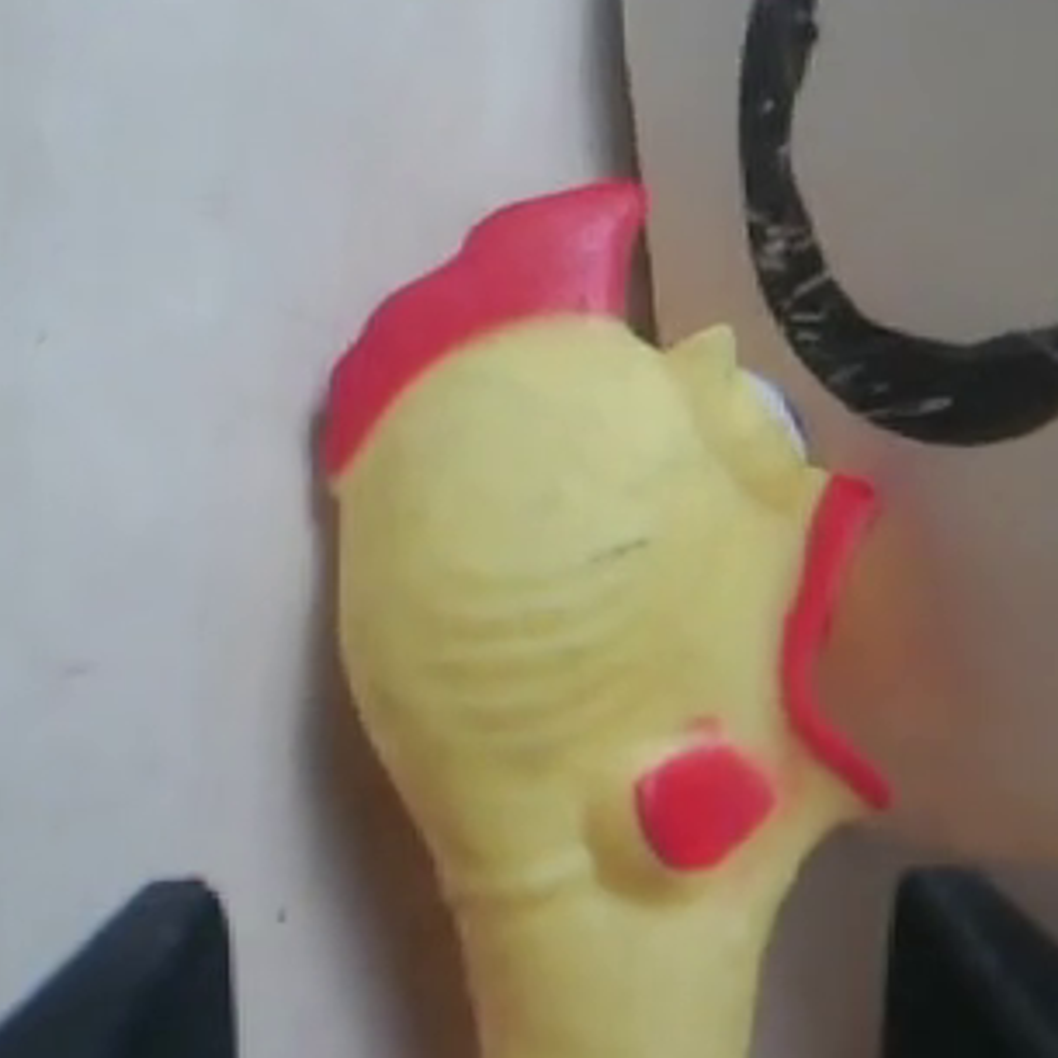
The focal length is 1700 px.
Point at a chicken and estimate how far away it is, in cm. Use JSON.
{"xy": [594, 546], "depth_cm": 16.5}
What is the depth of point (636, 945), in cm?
16.6
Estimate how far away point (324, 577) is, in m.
0.18
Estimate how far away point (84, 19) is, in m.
0.17
